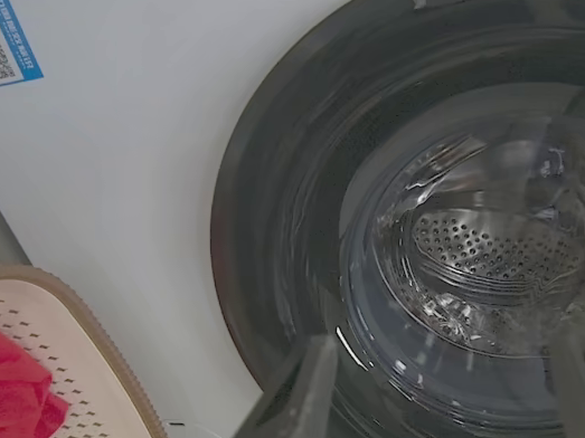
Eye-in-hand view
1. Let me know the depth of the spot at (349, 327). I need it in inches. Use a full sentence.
Along the camera's viewing axis, the spot at (349, 327) is 18.7 in out.
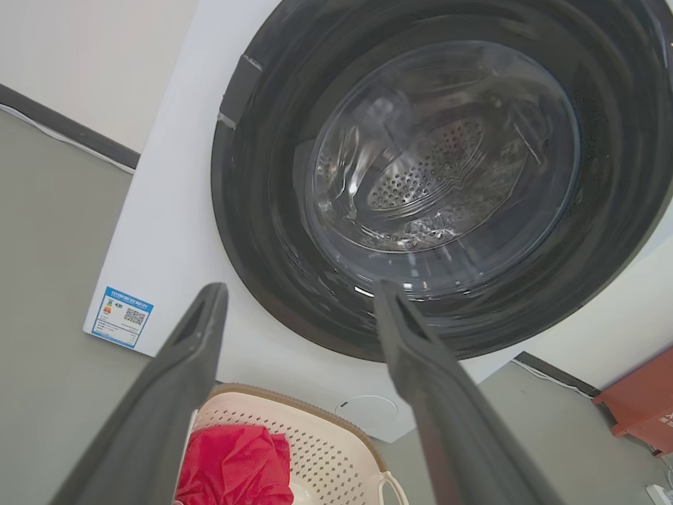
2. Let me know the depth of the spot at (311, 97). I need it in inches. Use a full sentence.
Along the camera's viewing axis, the spot at (311, 97) is 13.7 in out.
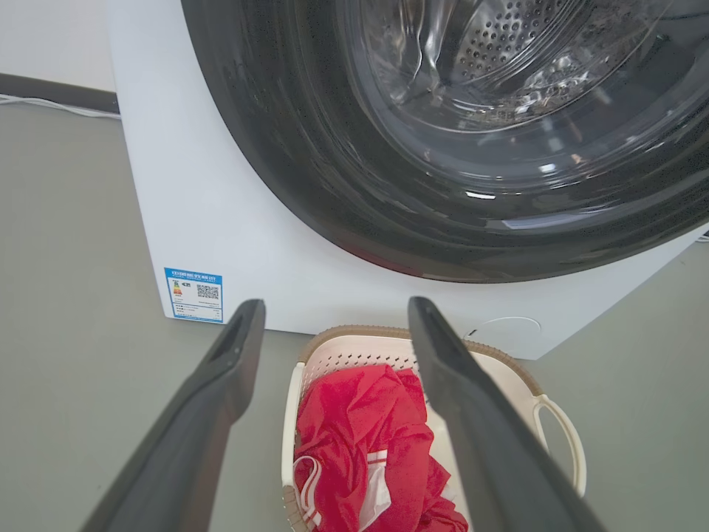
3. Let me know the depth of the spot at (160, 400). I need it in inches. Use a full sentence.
Along the camera's viewing axis, the spot at (160, 400) is 17.6 in out.
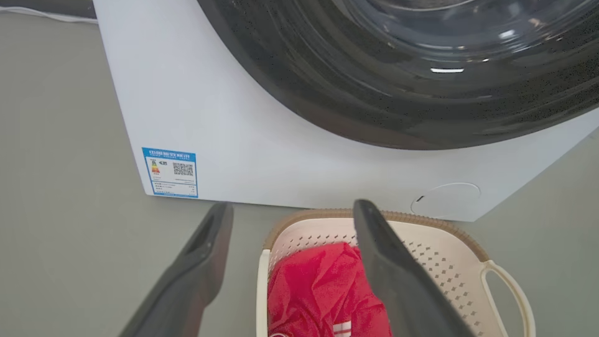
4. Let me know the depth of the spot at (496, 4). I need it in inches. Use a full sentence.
Along the camera's viewing axis, the spot at (496, 4) is 10.9 in out.
